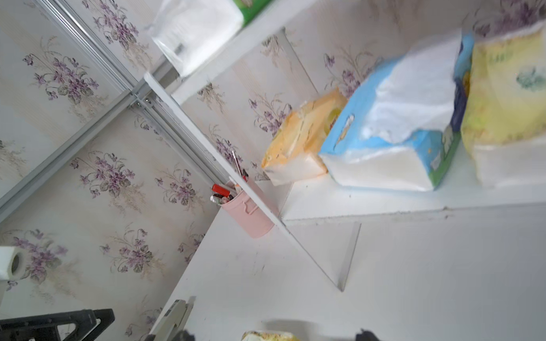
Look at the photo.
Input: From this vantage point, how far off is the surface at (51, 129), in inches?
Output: ~23.9 in
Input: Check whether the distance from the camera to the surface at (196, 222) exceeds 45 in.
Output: no
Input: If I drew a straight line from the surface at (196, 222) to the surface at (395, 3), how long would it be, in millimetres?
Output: ~712 mm
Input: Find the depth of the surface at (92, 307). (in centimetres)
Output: ~59.3 cm
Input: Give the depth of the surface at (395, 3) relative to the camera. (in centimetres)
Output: ~43.7 cm
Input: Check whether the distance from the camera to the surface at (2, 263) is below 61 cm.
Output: yes
